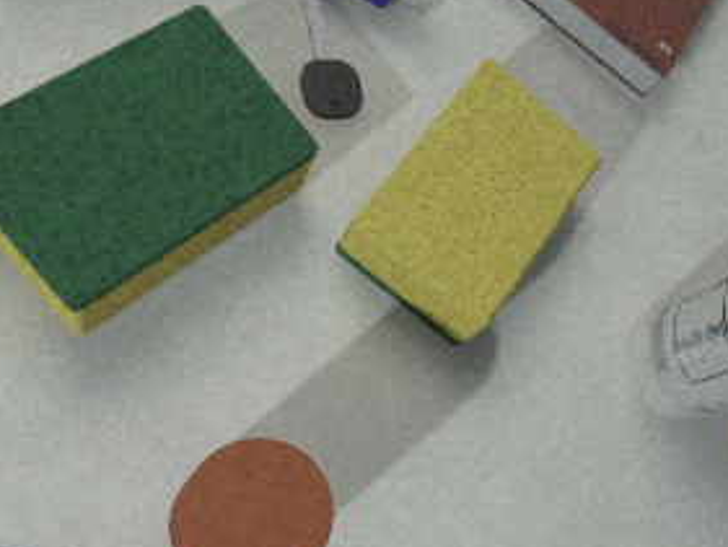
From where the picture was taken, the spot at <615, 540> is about 0.347 meters away.
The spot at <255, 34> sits 0.379 meters from the camera.
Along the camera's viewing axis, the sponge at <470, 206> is 0.341 meters out.
